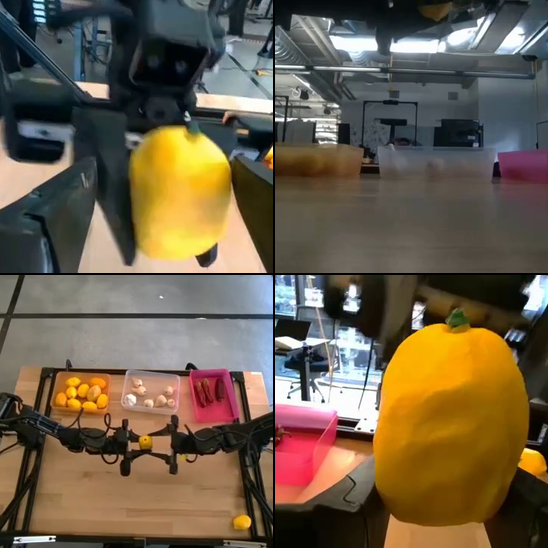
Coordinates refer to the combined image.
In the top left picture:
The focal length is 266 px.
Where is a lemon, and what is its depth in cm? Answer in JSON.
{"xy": [179, 192], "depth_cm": 9.7}
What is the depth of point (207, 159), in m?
0.10
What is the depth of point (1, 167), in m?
0.46
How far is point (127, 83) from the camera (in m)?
0.17
